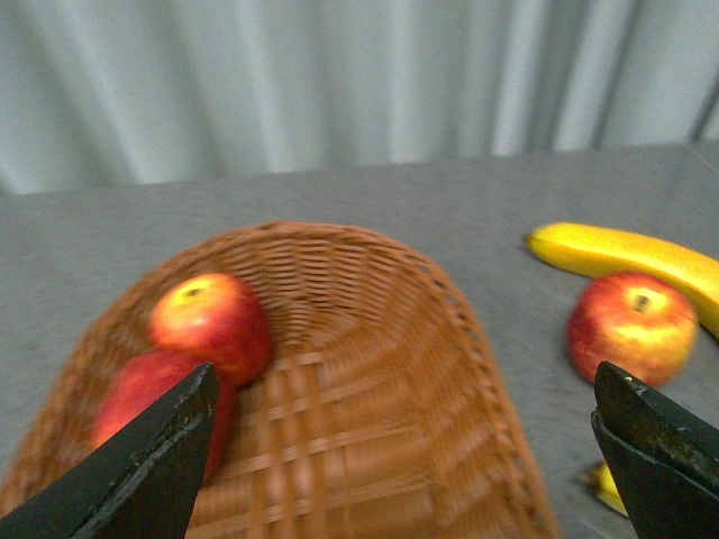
**Question:** For an arm entering from the left edge of the camera's view, which of the red apple located at (151, 373) or the long curved yellow banana located at (585, 249) is first in line?
**Answer:** the red apple

**Question:** Which side edge, right or left, could the long curved yellow banana located at (585, 249) reach with the shorter sideways trip?
**Answer:** right

**Question:** When painting this scene from back to front, would the long curved yellow banana located at (585, 249) be painted before the red apple located at (151, 373)?
**Answer:** yes

